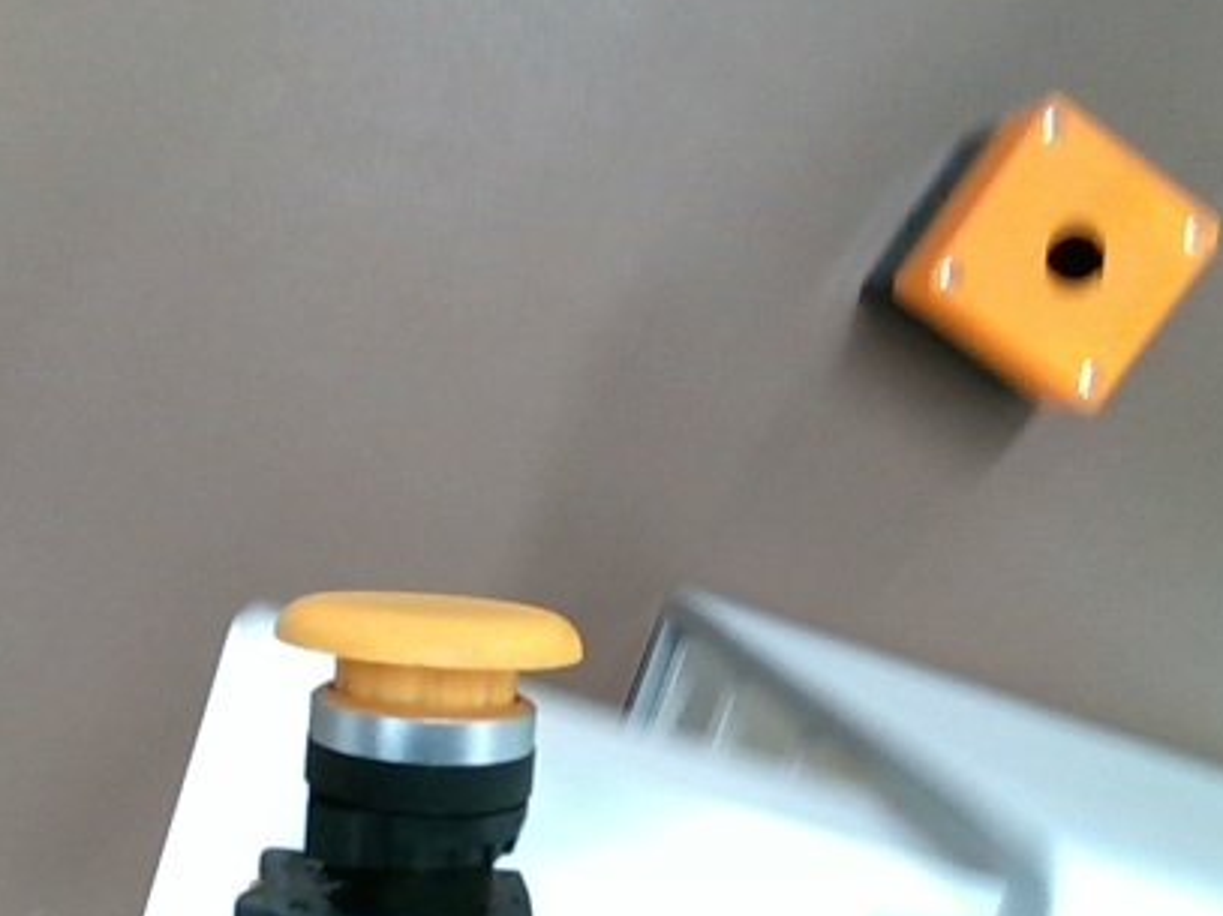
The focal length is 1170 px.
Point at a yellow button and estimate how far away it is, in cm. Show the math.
Pixel: (1062, 247)
Edges: (955, 181), (1156, 329)
Span in the image = √((1156 - 955)² + (329 - 181)²) = 250 px
Real span ≈ 8.8 cm
Depth = focal length · real span / span in the image = 1170 · 8.8 / 250 = 41.2 cm
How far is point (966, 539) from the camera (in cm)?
48.4
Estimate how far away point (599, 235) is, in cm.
44.9
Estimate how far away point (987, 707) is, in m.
0.472
